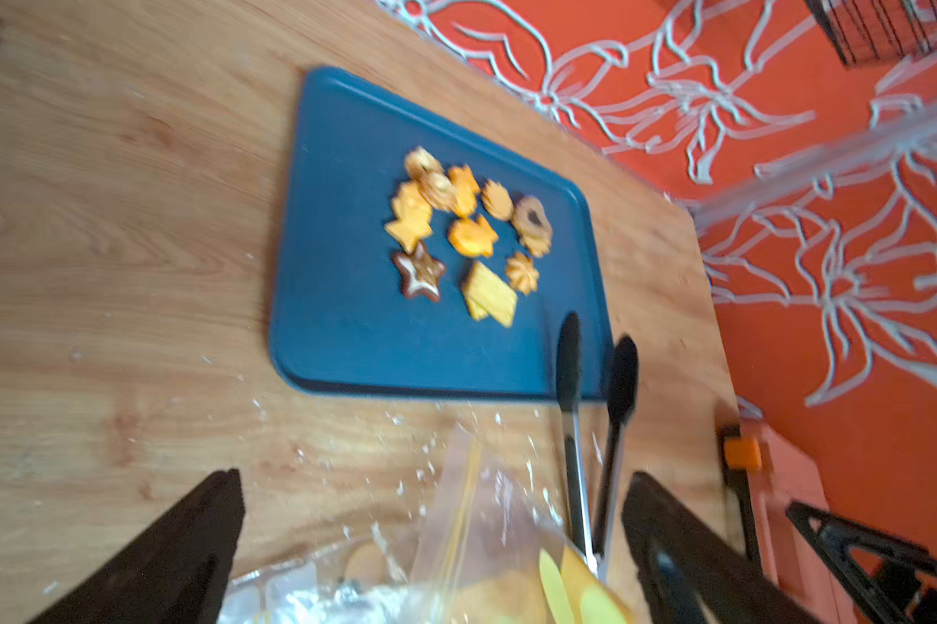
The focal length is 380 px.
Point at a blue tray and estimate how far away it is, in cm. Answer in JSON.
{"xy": [357, 340], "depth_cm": 28.3}
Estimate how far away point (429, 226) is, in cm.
33.7
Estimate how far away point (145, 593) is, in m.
0.066
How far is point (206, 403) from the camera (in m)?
0.225
